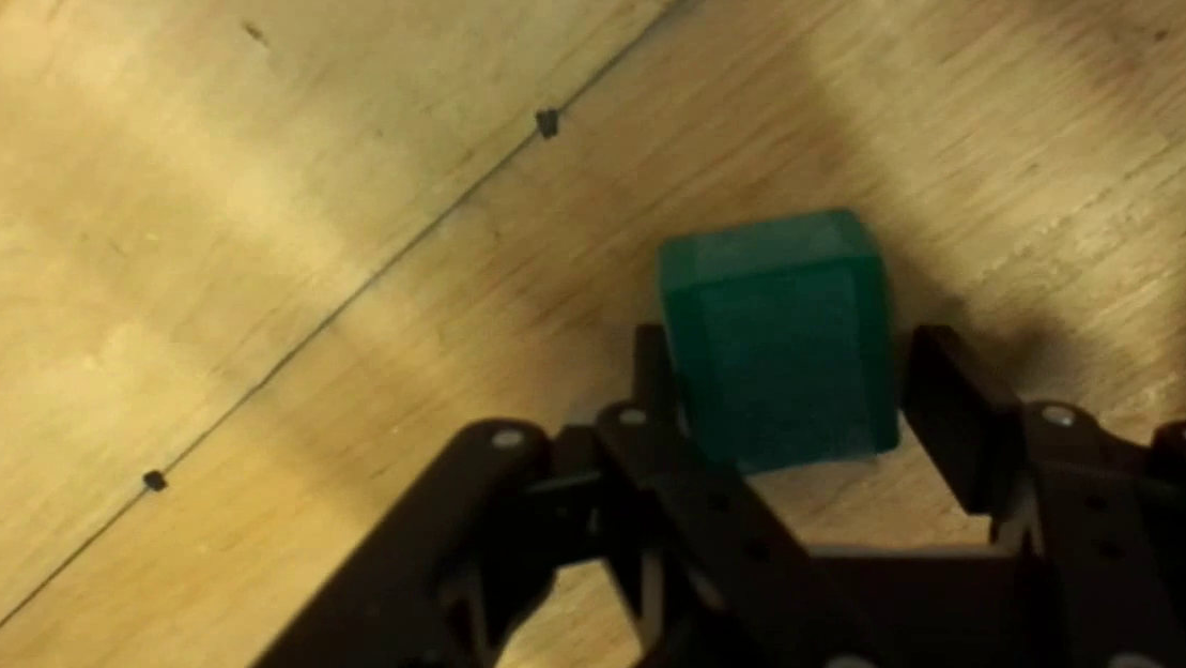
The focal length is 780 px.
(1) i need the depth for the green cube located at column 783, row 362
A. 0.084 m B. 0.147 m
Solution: B
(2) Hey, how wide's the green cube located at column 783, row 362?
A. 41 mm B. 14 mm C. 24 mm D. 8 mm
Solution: A
